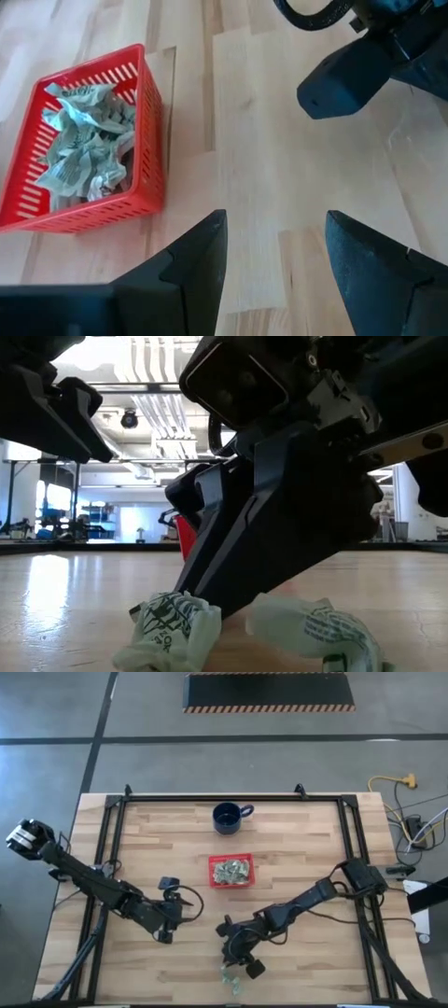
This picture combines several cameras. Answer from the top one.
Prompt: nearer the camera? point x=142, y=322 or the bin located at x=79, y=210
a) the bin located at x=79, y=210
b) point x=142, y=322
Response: b

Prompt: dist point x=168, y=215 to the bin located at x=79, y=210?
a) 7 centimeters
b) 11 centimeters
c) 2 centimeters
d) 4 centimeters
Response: a

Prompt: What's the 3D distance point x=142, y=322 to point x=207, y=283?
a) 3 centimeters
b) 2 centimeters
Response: a

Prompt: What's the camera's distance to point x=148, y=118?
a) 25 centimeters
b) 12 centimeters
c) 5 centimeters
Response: a

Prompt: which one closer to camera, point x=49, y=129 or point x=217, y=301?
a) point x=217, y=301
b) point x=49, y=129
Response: a

